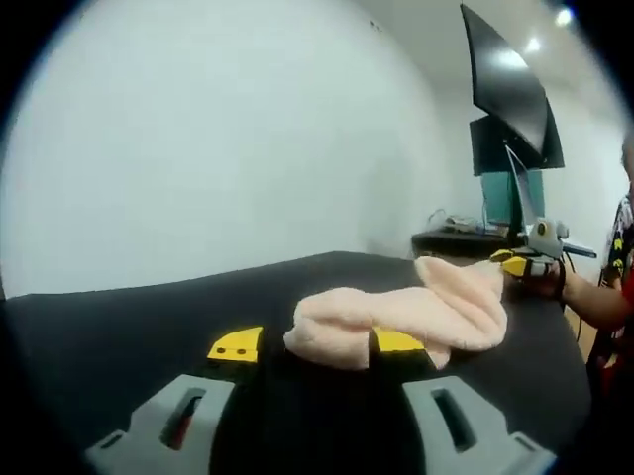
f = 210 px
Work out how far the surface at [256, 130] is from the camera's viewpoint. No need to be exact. 20 inches
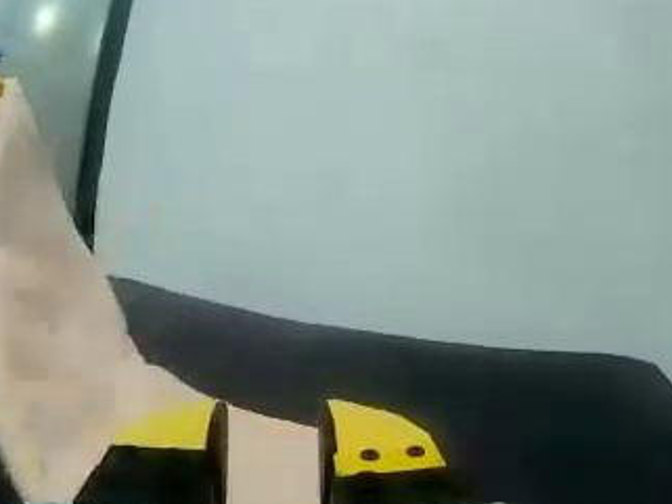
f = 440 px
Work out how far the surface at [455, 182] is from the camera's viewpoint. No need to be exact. 25 inches
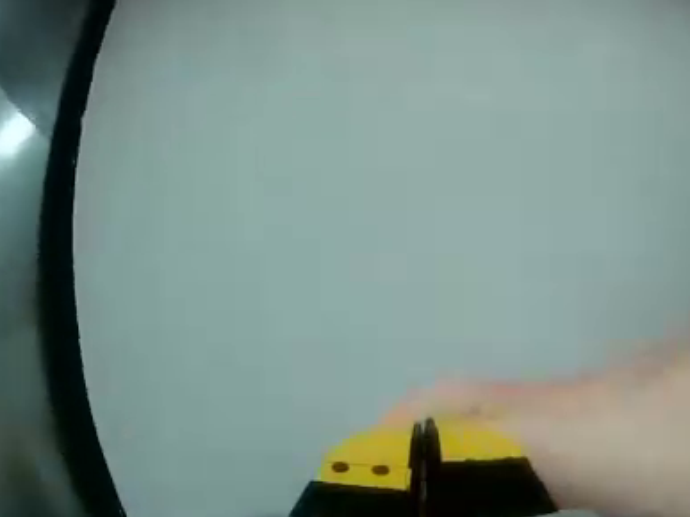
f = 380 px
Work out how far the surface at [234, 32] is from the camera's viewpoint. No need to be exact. 26 inches
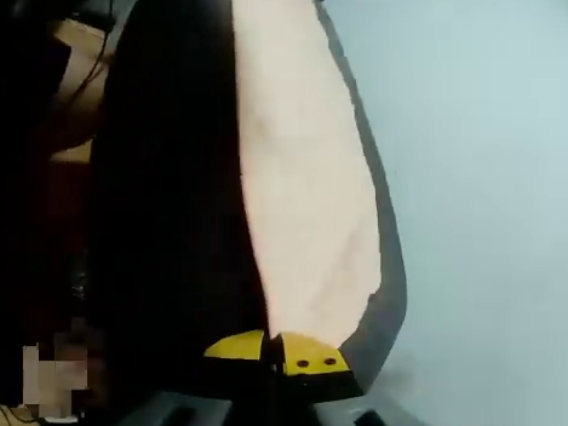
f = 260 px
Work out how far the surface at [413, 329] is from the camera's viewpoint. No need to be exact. 24 inches
